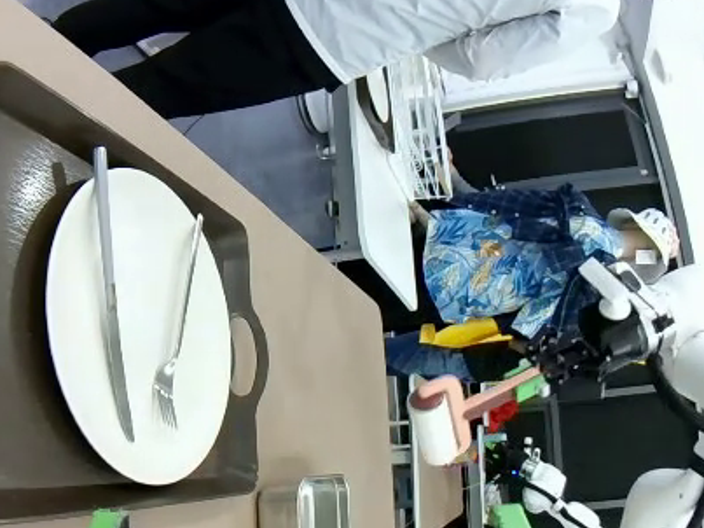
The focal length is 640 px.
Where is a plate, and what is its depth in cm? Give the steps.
Pixel: (152, 222)
Opposite edges: (112, 170), (164, 482)
Apparent size = √((164 - 112)² + (482 - 170)²) = 316 px
Physical size ≈ 25.0 cm
Depth = focal length · physical size / apparent size = 640 · 25.0 / 316 = 50.6 cm
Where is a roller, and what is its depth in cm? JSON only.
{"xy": [439, 411], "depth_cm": 70.6}
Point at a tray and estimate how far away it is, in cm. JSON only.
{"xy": [16, 460], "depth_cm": 37.4}
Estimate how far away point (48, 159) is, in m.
0.427
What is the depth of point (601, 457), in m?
4.330
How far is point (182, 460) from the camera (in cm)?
52.1
